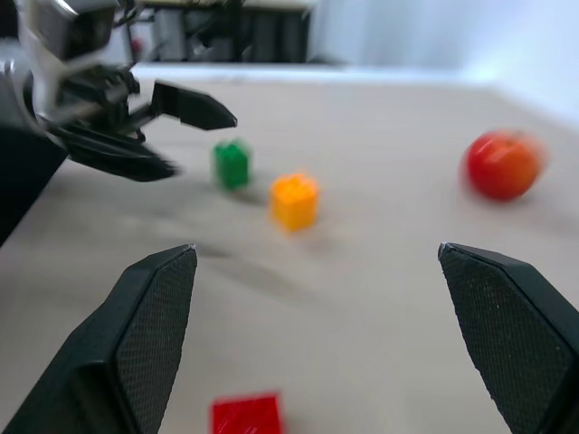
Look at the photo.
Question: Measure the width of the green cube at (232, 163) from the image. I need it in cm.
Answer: 3.8 cm.

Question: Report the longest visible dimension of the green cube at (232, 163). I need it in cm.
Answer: 5.5 cm.

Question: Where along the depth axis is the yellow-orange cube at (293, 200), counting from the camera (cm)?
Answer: 31.5 cm.

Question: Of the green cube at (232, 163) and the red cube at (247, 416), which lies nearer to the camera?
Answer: The red cube.

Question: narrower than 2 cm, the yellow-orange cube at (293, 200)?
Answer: No.

